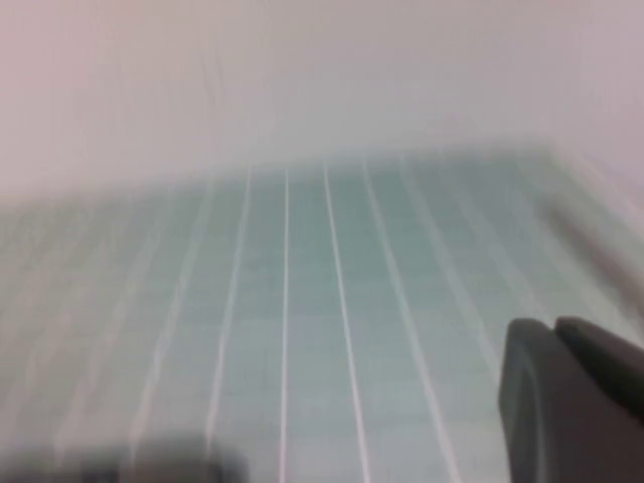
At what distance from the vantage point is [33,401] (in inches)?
17.08

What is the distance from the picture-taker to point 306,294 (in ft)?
1.735

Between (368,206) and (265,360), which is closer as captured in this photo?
(265,360)

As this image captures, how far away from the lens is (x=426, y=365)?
431 millimetres

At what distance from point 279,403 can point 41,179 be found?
1.628 ft

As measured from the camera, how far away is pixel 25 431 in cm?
40.7

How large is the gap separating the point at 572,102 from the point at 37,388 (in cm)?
62.6

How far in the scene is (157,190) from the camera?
777 millimetres

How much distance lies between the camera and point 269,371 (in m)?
0.440

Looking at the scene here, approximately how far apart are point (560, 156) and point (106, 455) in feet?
1.972

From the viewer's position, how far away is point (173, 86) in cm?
69.2

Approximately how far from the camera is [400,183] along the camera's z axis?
728 mm

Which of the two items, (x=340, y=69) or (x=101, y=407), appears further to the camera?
(x=340, y=69)

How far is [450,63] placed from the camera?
694 millimetres

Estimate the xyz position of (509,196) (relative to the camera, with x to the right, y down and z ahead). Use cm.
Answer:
(20.7, -6.3, 67.0)

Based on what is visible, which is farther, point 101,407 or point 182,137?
point 182,137

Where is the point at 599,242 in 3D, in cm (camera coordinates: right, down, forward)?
(25.6, -1.2, 56.5)

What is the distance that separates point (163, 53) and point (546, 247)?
1.477 ft

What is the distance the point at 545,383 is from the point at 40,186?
77.2 cm

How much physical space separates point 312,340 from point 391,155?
340mm

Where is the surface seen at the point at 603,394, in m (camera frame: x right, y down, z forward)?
(0.034, 0.017, 0.075)
